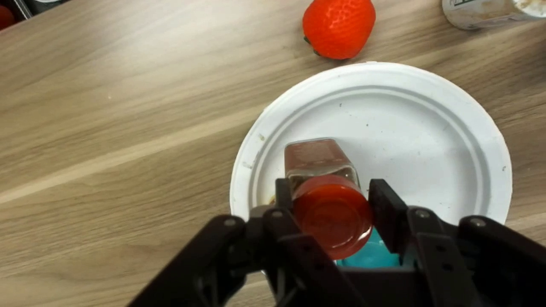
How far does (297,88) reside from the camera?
0.227 m

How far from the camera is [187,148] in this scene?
10.49 inches

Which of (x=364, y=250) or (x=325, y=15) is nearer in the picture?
(x=325, y=15)

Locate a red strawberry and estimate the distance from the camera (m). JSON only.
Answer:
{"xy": [338, 28], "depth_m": 0.191}

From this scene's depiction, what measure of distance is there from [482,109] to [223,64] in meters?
0.191

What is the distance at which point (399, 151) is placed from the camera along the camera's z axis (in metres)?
0.254

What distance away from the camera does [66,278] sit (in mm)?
318

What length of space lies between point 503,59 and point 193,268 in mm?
258

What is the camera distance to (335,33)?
193 mm

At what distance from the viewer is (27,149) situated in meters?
0.276

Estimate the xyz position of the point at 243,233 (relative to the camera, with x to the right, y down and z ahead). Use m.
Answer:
(-0.012, 0.030, 0.119)

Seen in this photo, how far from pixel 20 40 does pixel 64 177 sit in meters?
0.117

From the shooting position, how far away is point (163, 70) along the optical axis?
0.811ft

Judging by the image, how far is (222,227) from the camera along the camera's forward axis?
0.373 ft

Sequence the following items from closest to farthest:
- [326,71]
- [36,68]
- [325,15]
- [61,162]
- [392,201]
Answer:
[392,201]
[325,15]
[326,71]
[36,68]
[61,162]

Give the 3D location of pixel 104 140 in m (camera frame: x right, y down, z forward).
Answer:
(-0.145, -0.013, 0.269)

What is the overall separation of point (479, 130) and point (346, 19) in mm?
128

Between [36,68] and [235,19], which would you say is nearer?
[235,19]
